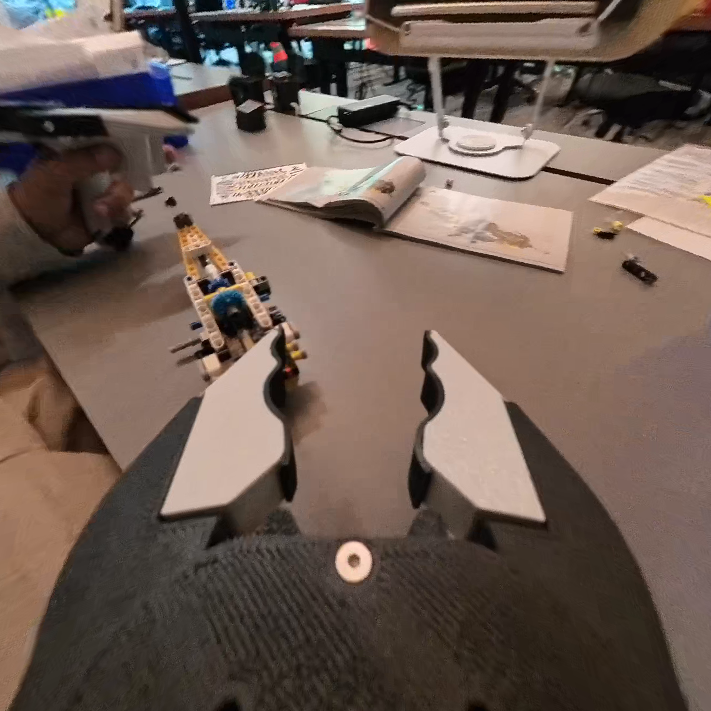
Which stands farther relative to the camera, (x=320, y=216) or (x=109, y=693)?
(x=320, y=216)

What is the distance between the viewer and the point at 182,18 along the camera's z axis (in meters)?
1.221

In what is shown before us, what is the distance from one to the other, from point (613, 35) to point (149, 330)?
0.528 meters

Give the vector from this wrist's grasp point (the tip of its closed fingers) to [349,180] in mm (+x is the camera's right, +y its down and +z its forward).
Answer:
(-8, -228, 260)

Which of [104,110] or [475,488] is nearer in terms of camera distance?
[475,488]

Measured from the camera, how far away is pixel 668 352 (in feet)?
0.713

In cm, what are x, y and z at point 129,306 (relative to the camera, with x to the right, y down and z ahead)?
(-20.9, -4.5, 27.6)

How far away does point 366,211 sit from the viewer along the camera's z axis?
33.1 centimetres

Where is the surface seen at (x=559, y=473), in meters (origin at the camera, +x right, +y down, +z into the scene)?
(0.047, 0.027, 0.069)

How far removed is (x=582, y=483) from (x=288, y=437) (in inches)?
2.73

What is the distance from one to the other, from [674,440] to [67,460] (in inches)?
16.08

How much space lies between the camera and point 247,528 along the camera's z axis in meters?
0.067

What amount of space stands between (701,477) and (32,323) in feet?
1.634

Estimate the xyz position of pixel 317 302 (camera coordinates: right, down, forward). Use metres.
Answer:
(-0.034, -0.048, 0.269)

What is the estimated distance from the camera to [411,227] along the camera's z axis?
336mm

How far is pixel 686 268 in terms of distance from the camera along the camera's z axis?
276 millimetres

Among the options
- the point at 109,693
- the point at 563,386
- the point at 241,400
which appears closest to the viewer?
the point at 109,693

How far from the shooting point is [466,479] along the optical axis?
6.7 centimetres

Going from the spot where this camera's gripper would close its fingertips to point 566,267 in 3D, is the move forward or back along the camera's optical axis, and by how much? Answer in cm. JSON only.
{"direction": "forward", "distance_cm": 13.1}

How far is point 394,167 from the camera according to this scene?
1.214 feet

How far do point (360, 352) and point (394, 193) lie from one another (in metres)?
0.216

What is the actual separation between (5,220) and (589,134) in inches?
143.20

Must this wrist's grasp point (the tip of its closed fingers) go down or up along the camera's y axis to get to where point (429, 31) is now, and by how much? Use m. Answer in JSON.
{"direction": "up", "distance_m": 0.361}

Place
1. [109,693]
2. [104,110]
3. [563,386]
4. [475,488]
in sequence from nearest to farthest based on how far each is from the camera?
[109,693] < [475,488] < [563,386] < [104,110]

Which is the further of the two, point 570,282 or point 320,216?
point 320,216

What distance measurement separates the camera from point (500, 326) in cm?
24.2

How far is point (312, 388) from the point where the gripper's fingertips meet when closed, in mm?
77
